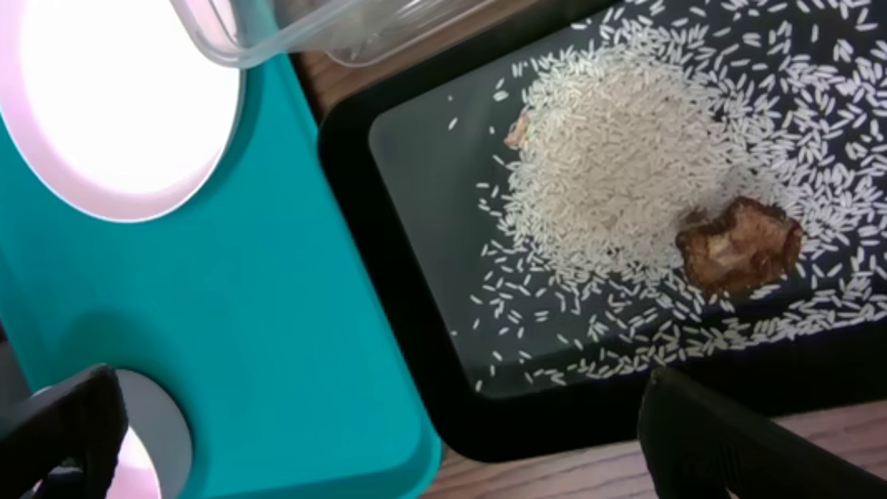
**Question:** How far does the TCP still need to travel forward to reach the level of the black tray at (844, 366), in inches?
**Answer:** 4.4 in

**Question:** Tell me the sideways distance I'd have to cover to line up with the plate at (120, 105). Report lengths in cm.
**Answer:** 16.2 cm to the left

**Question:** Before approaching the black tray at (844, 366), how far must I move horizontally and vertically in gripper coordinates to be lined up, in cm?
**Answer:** 20.2 cm to the right, then 9.2 cm down

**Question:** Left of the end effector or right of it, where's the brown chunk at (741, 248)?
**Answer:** right

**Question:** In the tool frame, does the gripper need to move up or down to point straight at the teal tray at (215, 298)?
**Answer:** down

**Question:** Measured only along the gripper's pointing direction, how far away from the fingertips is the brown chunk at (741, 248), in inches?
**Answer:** 4.7 in

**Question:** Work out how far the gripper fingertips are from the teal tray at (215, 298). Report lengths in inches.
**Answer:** 10.7 in

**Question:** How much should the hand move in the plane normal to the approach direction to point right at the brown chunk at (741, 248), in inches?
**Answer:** 5.8 in to the right, then 1.5 in down

